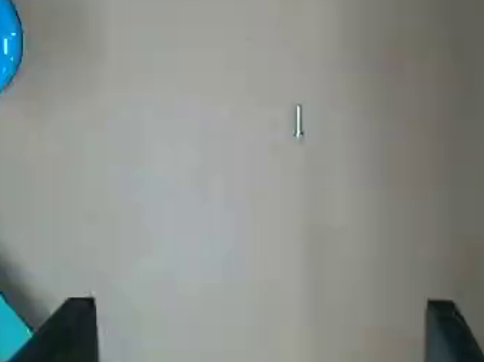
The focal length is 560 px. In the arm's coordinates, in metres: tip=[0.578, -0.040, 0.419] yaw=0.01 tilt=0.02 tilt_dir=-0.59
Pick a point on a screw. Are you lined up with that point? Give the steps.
Screw: pixel (299, 122)
Where the gripper would land: (287, 120)
Offset right in the picture ≈ 0.013 m
Offset up in the picture ≈ -0.002 m
Picture right, in the arm's axes = (cos(yaw), sin(yaw)) = (cos(0.01), sin(0.01)) = (1.000, 0.010)
Picture up, in the arm's axes = (-sin(yaw), cos(yaw)) = (-0.010, 1.000)
Move = offset right × picture right + offset up × picture up = 0.013 × (1.000, 0.010) + (-0.002) × (-0.010, 1.000) = (0.013, -0.002) m
Target = tip + move = (0.578, -0.040) + (0.013, -0.002) = (0.591, -0.042) m
Length of the move = √(0.013² + (-0.002)²) = 0.013 m
Lined up (within 0.02 m)? 0.013 < 0.02, so yes
